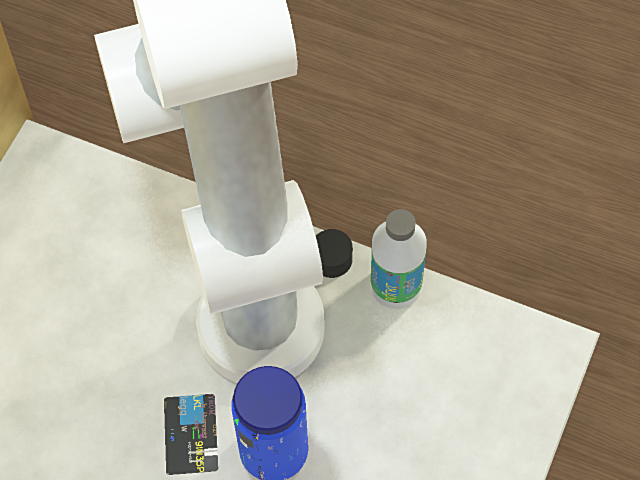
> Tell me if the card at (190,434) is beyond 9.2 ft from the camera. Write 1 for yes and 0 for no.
0
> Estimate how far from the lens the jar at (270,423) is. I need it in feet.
4.6
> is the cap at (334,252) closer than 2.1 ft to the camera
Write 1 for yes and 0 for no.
0
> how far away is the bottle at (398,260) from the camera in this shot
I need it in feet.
5.0
